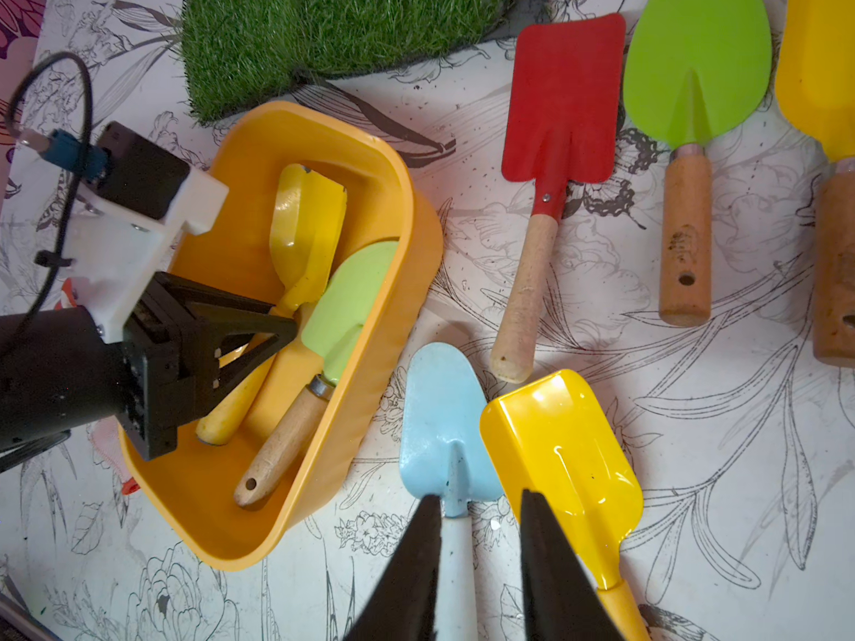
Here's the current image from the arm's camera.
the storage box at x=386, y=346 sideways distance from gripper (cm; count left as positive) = +5.6
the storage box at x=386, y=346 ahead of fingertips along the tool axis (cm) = 11.9
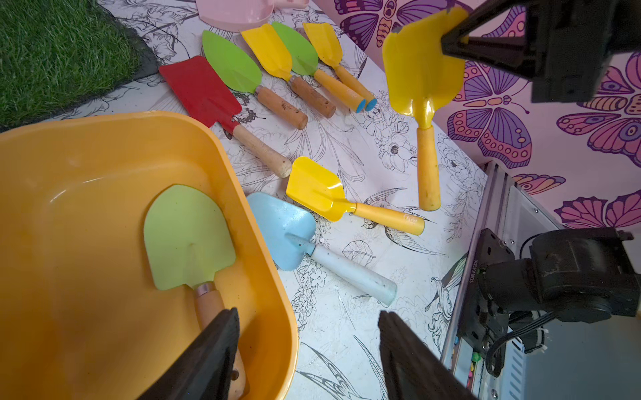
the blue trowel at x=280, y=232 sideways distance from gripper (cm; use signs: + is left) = +3.4
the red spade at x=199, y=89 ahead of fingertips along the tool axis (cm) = 24.8
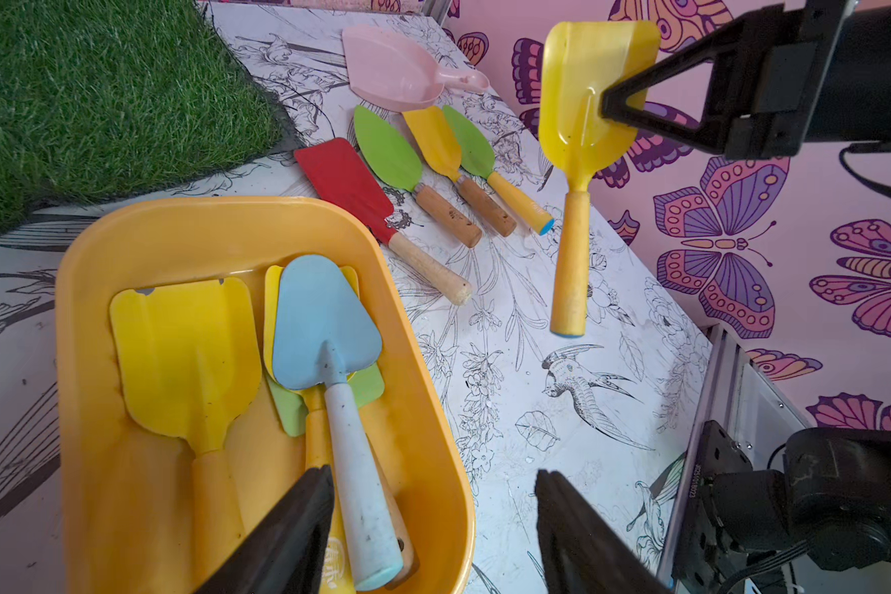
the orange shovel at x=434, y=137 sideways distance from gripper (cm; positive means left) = +0.2
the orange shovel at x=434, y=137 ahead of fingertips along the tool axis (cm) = 38.4
